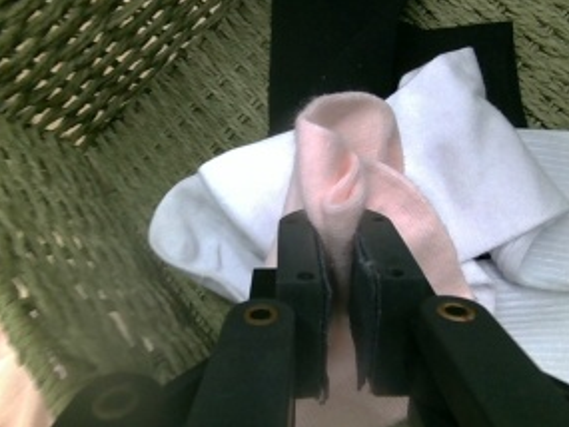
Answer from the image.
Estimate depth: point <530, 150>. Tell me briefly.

Approximately 174 millimeters.

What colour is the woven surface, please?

Olive green

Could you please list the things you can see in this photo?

A gripper, a pink cloth item, some white and black fabric items, and a green woven basket.

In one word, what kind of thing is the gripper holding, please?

Fabric

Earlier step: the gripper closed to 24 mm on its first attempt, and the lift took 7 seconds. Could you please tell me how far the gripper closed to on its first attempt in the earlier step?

24 mm

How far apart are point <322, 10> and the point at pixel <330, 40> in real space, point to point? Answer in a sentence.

The distance is about 19 millimeters.

